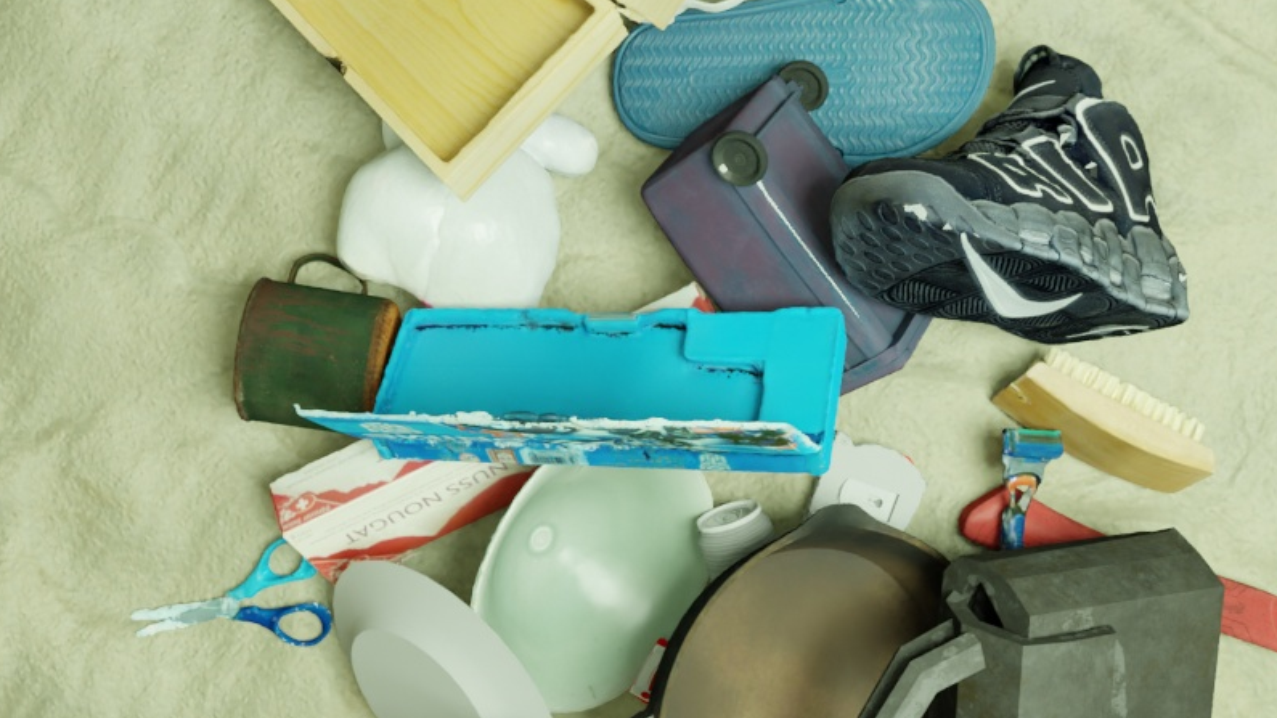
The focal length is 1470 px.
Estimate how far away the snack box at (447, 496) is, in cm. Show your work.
Opposite edges: (276, 514), (708, 309)
Real size across the view ≈ 27.6 cm
Apparent size = √((708 − 276)² + (514 − 309)²) = 478 px
Depth = focal length × real size / apparent size = 1470 × 27.6 / 478 = 84.9 cm
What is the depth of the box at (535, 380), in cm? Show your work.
Opposite edges: (298, 401), (840, 401)
Real size across the view ≈ 27.4 cm
Apparent size = 840 − 298 = 542 px
Depth = focal length × real size / apparent size = 1470 × 27.4 / 542 = 74.3 cm
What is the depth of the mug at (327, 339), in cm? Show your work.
Opposite edges: (317, 253), (317, 427)
Real size across the view ≈ 10.2 cm
Apparent size = 427 − 253 = 174 px
Depth = focal length × real size / apparent size = 1470 × 10.2 / 174 = 86.2 cm
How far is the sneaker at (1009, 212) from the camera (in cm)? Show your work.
Opposite edges: (832, 248), (1174, 248)
Real size across the view ≈ 17.8 cm
Apparent size = 1174 − 832 = 342 px
Depth = focal length × real size / apparent size = 1470 × 17.8 / 342 = 76.5 cm
